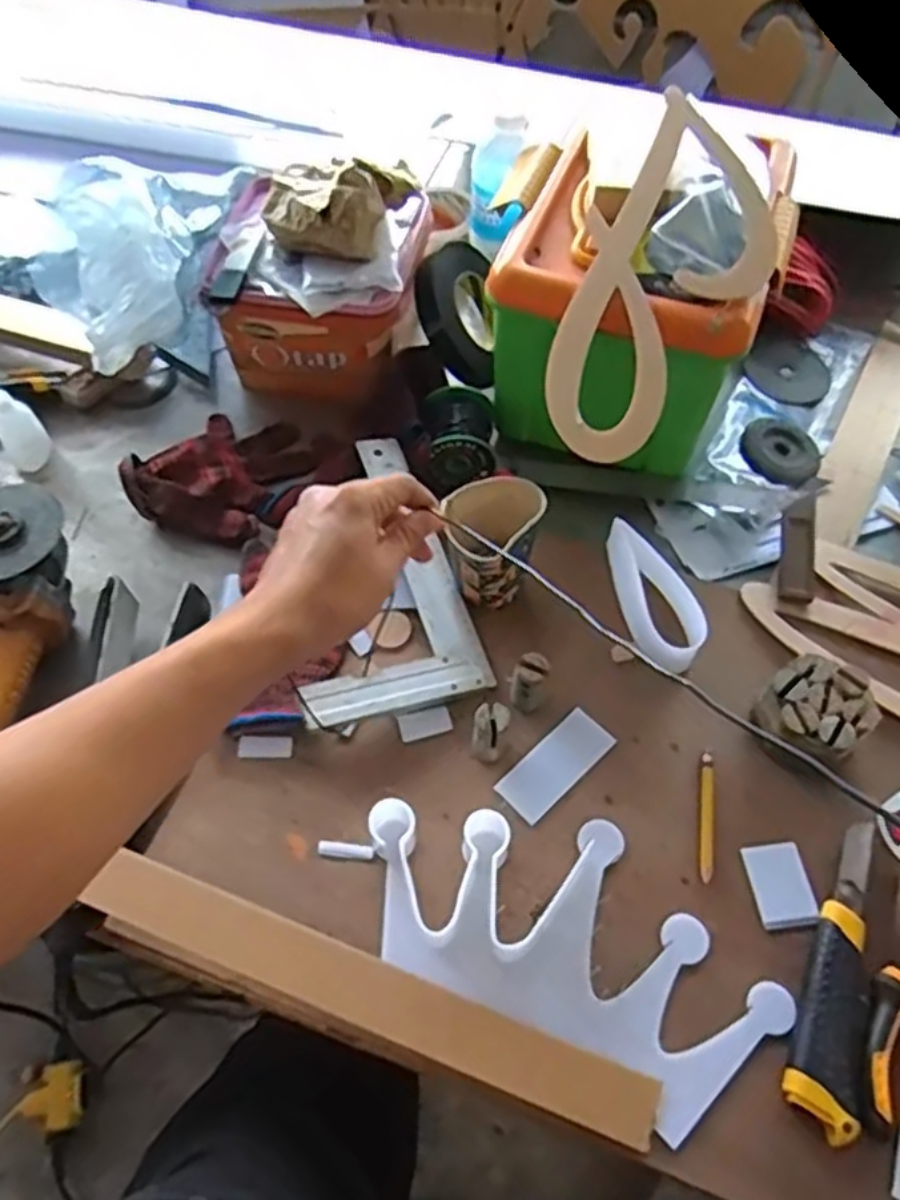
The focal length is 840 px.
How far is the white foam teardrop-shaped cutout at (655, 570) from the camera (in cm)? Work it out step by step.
Edges: (606, 540), (695, 659)
Real size across the line of sight ≈ 12.1 cm
Size in the image = √((695 - 606)² + (659 - 540)²) = 149 px
Distance = focal length · real size / size in the image = 840 · 12.1 / 149 = 68.2 cm
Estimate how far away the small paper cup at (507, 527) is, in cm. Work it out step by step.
Edges: (494, 475), (494, 609)
Real size across the line of sight ≈ 10.6 cm
Size in the image = 609 - 475 = 134 px
Distance = focal length · real size / size in the image = 840 · 10.6 / 134 = 66.4 cm
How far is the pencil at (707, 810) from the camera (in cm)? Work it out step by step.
Edges: (706, 752), (706, 884)
Real size across the line of sight ≈ 9.4 cm
Size in the image = 884 - 752 = 132 px
Distance = focal length · real size / size in the image = 840 · 9.4 / 132 = 59.8 cm
